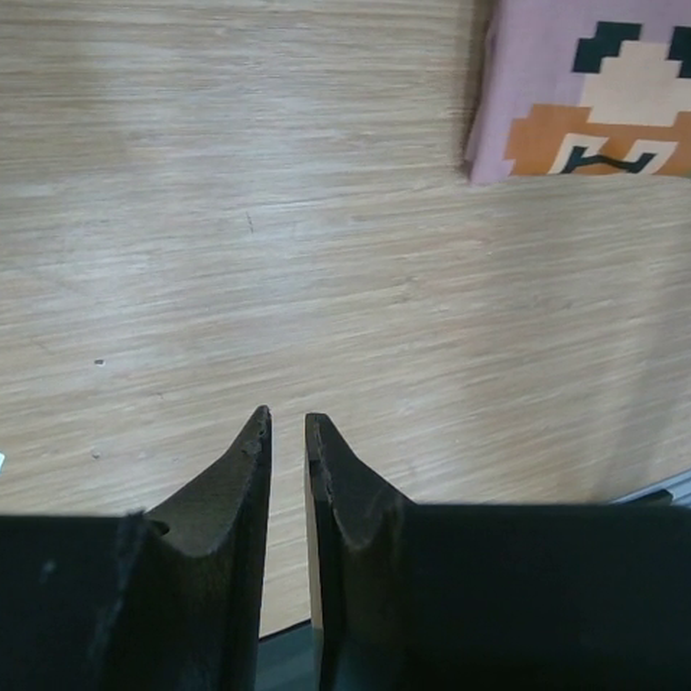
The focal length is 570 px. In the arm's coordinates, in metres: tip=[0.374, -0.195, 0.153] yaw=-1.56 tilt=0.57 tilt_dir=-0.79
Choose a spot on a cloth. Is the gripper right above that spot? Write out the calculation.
Cloth: at (606, 84)
Going straight down, the gripper lands at: (168, 256)
Gap right in the picture: about 0.200 m
Gap up in the picture: about 0.071 m
Picture right, in the arm's axes = (cos(yaw), sin(yaw)) = (cos(-1.56), sin(-1.56)) = (0.011, -1.000)
Picture up, in the arm's axes = (-sin(yaw), cos(yaw)) = (1.000, 0.011)
Move = gap right * picture right + gap up * picture up = 0.200 * (0.011, -1.000) + 0.071 * (1.000, 0.011) = (0.073, -0.199) m
Target = tip + move = (0.374, -0.195) + (0.073, -0.199) = (0.447, -0.394) m
Distance to move = sqrt(0.073^2 + (-0.199)^2) = 0.212 m
Lined up (within 0.02 m)? 0.212 >= 0.02, so no
